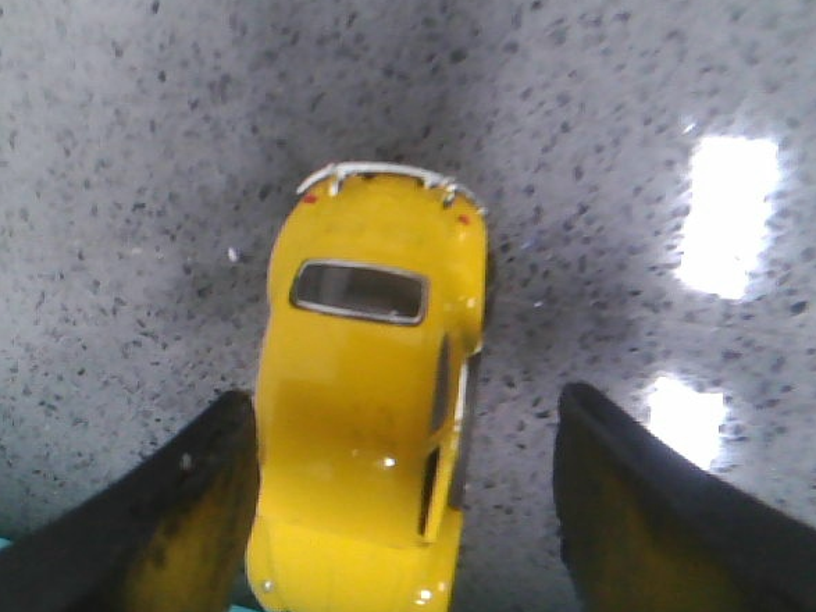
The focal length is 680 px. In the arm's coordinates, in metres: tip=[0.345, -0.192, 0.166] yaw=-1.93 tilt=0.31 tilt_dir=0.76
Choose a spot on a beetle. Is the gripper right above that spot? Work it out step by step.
Beetle: pixel (371, 401)
Where the gripper would land: (400, 463)
Error right in the image ≈ -0.006 m
Error up in the image ≈ 0.011 m
Image right, in the arm's axes = (cos(yaw), sin(yaw)) = (cos(-1.93), sin(-1.93)) = (-0.352, -0.936)
Image up, in the arm's axes = (-sin(yaw), cos(yaw)) = (0.936, -0.352)
Move = error right * image right + error up * image up = -0.006 * (-0.352, -0.936) + 0.011 * (0.936, -0.352) = (0.012, 0.002) m
Goal = tip + move = (0.345, -0.192) + (0.012, 0.002) = (0.357, -0.190) m
Distance to move = sqrt(0.012^2 + 0.002^2) = 0.012 m
Lined up (within 0.02 m)? 0.012 < 0.02, so yes
